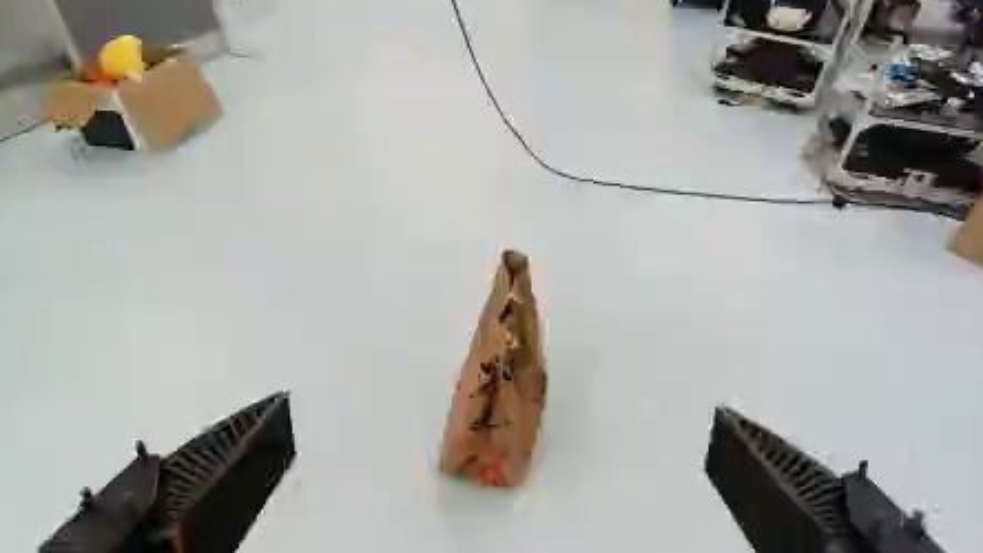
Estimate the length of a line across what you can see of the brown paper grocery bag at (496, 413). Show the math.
Physical size ≈ 42.0 cm
Endpoints: (477, 482), (533, 287)
Apparent size = √((533 - 477)² + (482 - 287)²) = 203 px
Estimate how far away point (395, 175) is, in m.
2.058
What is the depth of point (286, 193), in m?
1.941
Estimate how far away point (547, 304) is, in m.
1.508
